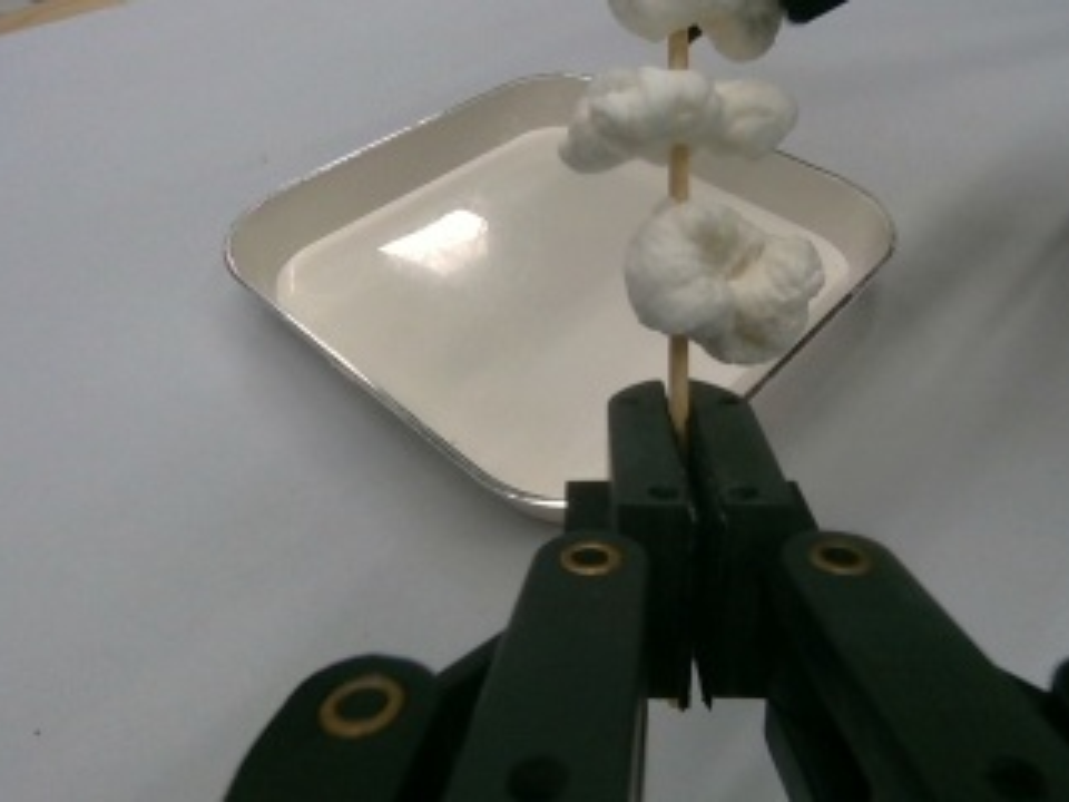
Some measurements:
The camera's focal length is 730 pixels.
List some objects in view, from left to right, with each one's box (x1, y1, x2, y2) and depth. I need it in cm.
white metal tray: [227, 77, 892, 518]; 21.8 cm
white marshmallow: [625, 200, 825, 364]; 10.0 cm

